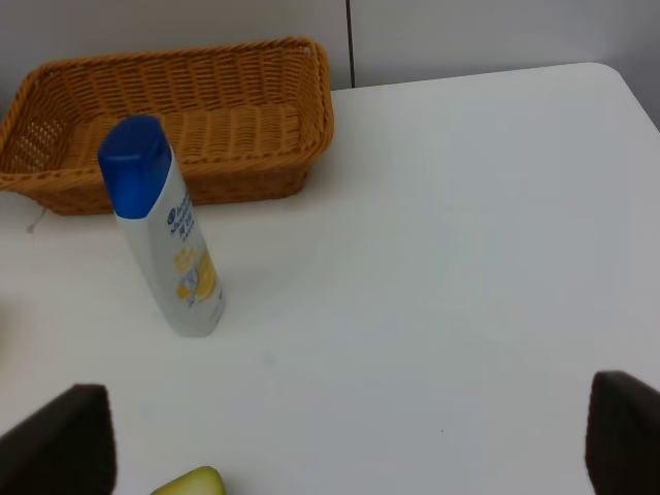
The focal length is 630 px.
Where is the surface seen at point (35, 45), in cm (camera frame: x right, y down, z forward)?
(-31.9, -21.8, 68.1)

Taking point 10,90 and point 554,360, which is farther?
point 10,90

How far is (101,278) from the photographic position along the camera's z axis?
52.9 centimetres

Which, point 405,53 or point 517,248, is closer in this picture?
point 517,248

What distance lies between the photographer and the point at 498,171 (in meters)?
0.583

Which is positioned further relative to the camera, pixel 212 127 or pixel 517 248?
pixel 212 127

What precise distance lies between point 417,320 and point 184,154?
31.0cm

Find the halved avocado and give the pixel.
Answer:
(191, 482)

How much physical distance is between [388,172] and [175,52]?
0.257m

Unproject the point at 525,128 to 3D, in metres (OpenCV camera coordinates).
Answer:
(0.192, -0.120, 0.628)

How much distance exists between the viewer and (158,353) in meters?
0.470

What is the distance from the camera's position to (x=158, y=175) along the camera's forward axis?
370 millimetres

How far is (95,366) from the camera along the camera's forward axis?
1.532 feet

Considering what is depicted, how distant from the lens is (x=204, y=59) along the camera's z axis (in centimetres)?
65.7

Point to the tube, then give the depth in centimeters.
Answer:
(165, 238), 39.2 centimeters

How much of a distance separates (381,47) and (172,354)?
415 millimetres

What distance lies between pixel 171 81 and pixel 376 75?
22.9cm

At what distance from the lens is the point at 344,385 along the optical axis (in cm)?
43.7

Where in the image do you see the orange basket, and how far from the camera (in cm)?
[175,114], 68.7 cm

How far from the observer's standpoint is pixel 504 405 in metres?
0.417
